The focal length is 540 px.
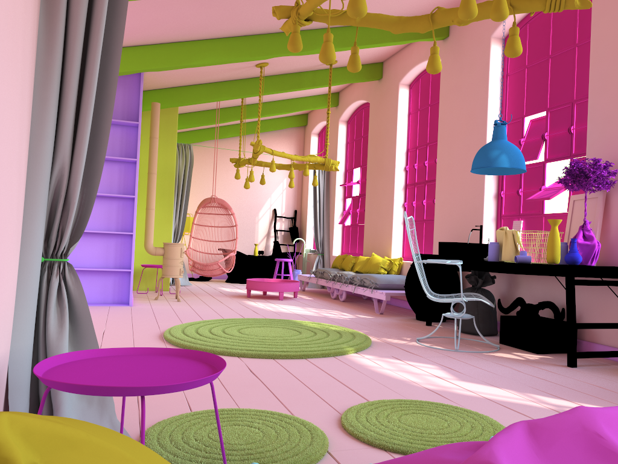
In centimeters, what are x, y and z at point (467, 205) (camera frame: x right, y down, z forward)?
(201, -41, 680)

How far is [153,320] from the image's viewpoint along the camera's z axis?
5.72 meters

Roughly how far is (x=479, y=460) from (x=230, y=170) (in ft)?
39.4

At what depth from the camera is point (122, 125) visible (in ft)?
22.9

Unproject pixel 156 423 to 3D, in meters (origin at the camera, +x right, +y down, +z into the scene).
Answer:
(-0.70, 0.85, 2.45)

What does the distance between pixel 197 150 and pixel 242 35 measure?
6.27m

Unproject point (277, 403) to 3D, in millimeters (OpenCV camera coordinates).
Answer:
(-173, 906, 2930)

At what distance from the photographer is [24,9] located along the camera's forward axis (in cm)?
202

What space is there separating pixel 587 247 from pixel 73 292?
4.04m

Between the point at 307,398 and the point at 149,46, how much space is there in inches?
185

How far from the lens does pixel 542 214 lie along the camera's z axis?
5.86 metres

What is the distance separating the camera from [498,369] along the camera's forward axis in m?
4.07

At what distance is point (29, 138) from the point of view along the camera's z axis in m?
2.26

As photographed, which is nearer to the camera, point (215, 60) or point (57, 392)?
point (57, 392)

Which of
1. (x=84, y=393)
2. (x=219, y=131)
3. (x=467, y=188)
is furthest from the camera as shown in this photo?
(x=219, y=131)

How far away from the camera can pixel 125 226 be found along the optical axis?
6.99 meters

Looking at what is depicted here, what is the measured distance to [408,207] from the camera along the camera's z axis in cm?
864

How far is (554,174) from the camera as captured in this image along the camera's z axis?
1104 centimetres

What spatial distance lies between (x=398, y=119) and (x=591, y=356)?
5307mm

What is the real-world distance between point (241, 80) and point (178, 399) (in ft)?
21.4

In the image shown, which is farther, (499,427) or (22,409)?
(499,427)

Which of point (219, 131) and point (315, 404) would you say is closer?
point (315, 404)

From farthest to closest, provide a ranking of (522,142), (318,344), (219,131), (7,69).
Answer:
(219,131)
(522,142)
(318,344)
(7,69)
